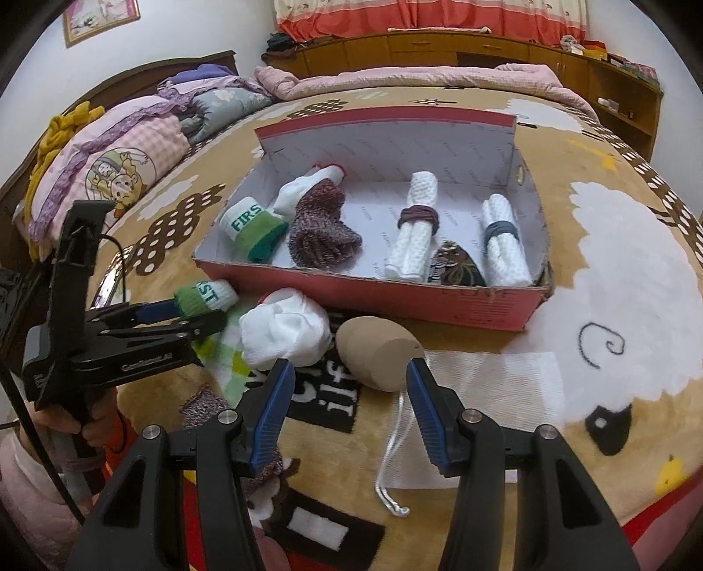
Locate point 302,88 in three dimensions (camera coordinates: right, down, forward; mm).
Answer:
(-227, -942, 957)

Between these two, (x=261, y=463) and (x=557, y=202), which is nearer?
(x=261, y=463)

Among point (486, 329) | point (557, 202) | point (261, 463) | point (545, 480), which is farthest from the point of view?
point (557, 202)

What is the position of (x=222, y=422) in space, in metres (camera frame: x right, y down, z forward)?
(-0.041, 0.040, 0.071)

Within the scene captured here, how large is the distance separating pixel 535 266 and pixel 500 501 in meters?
0.151

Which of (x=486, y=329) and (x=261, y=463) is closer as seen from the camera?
(x=261, y=463)

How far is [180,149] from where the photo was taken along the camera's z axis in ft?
2.398

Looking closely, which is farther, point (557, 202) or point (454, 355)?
point (557, 202)

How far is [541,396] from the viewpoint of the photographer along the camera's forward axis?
13.0 cm

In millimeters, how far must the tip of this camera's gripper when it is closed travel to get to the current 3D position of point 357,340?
24

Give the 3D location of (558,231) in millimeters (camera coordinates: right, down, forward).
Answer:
(198, -61, 200)

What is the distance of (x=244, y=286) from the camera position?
0.221 meters

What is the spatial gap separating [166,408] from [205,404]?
0.342 ft

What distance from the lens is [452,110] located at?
0.604ft

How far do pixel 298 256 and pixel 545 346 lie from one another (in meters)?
0.192

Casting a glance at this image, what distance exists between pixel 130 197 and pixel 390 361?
915 millimetres

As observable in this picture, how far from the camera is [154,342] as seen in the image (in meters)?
0.127

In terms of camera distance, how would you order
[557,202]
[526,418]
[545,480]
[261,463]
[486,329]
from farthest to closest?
1. [557,202]
2. [486,329]
3. [526,418]
4. [261,463]
5. [545,480]

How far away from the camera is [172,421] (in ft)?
0.609

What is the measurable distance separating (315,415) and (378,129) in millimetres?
254

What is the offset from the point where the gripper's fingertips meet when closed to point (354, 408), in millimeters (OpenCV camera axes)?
(0, 35, 30)

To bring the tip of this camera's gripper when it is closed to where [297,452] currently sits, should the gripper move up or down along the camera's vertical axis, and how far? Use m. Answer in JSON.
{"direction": "down", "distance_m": 0.069}

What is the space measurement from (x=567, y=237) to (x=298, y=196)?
0.872 feet

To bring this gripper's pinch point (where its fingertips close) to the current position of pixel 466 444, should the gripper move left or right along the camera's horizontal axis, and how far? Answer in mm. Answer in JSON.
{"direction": "right", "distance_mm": 33}

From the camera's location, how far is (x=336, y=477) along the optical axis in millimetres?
144

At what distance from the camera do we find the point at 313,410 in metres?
0.165

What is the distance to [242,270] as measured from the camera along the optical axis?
0.195 meters
